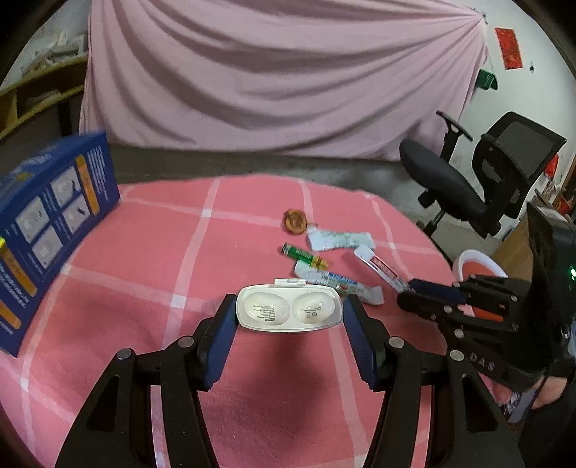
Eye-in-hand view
### Is the distance from the camera to the pink checked table located at (151, 274) smaller than the distance from the camera to pixel (333, 262)?
Yes.

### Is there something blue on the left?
Yes, there is a blue object with a pattern of pale squares on the left.

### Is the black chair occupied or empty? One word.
Empty

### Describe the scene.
A black gripper reaches over a pinkish tabletop, with a round white object in front of it. Several small items, including pale pieces, a green one and a brown round one, lie on the surface. A pink cloth hangs behind the table, a blue patterned object stands on the left, and a black chair is on the right.

